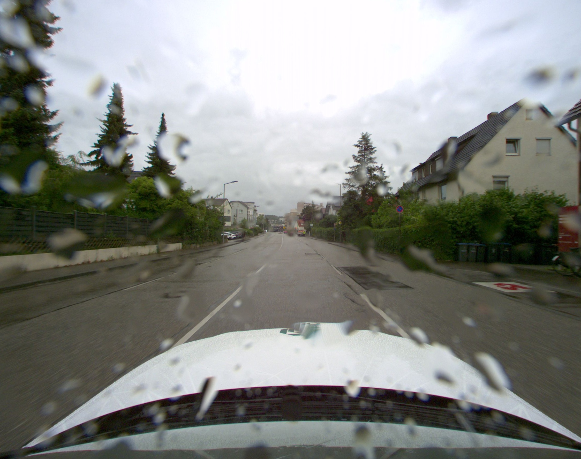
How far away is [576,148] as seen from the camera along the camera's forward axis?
9996 mm

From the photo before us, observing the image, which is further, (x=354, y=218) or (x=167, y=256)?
(x=354, y=218)

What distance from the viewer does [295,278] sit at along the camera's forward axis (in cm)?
847

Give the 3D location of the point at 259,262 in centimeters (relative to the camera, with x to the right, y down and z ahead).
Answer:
(-166, 175, 1351)

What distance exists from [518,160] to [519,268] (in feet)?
39.0

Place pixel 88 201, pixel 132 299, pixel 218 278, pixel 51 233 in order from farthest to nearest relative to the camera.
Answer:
pixel 88 201 → pixel 51 233 → pixel 218 278 → pixel 132 299

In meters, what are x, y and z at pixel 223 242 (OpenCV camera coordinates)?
(-9.30, 1.89, 35.35)

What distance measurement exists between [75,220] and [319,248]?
1775cm

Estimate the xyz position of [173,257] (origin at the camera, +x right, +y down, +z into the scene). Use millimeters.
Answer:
(-7734, 1852, 16803)

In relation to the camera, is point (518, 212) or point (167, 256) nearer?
point (518, 212)

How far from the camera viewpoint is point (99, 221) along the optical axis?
561 inches

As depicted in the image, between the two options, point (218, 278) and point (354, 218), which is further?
point (354, 218)

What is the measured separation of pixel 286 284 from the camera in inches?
296

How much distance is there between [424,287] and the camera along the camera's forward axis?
6.78 meters

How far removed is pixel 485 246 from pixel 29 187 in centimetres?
2242

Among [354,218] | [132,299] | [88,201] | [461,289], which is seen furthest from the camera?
[354,218]

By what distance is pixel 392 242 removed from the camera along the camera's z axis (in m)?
16.4

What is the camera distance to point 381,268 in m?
10.5

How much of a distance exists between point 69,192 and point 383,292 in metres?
19.9

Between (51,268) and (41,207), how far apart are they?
12.1 feet

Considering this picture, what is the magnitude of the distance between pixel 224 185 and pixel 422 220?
27.5m

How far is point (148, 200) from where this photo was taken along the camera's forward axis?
70.2 feet

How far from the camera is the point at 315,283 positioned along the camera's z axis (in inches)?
299
